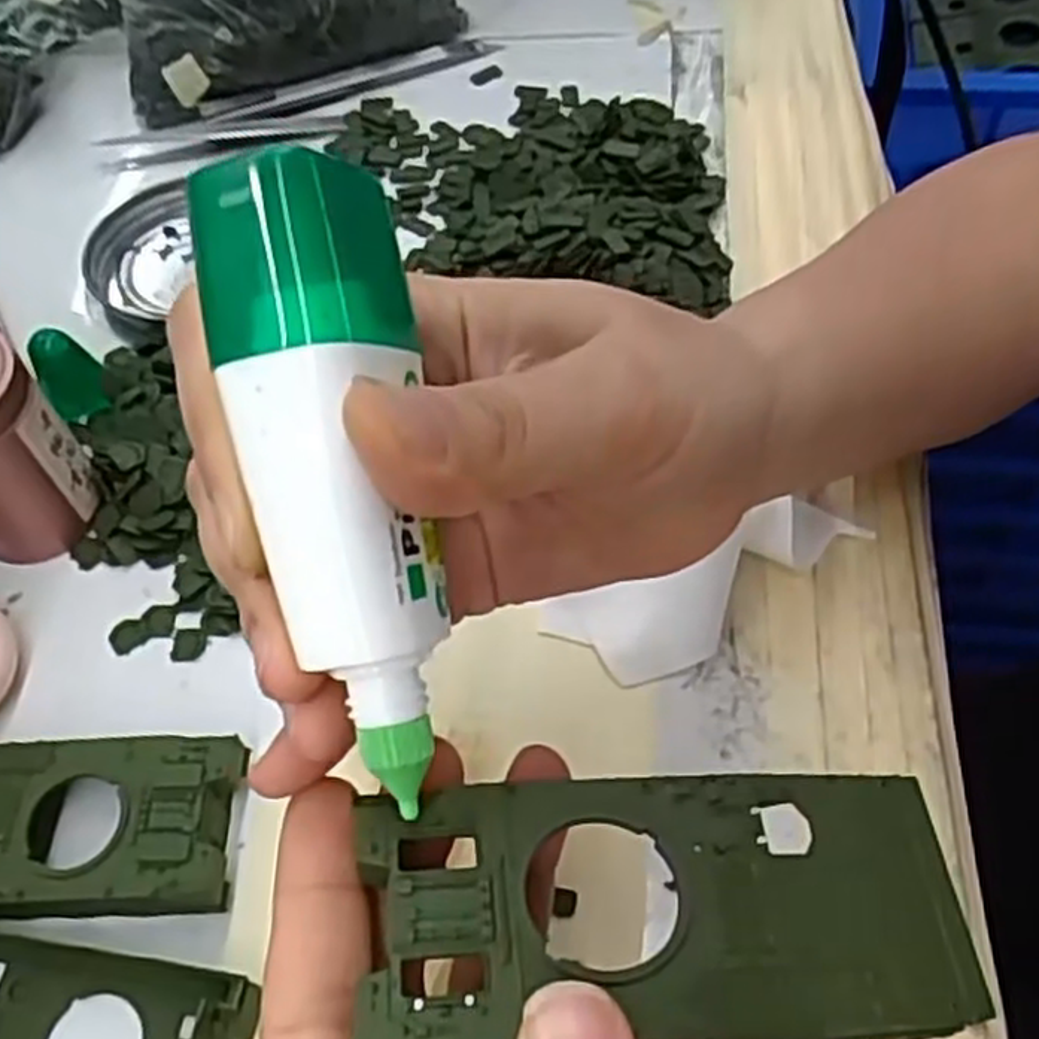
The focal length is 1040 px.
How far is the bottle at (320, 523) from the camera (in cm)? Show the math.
Edges: (276, 145), (412, 821)
True size ~ 10.5 cm
Apparent size = sqrt((412 - 276)**2 + (821 - 145)**2) = 690 px
Distance = focal length * true size / apparent size = 1040 * 10.5 / 690 = 15.8 cm
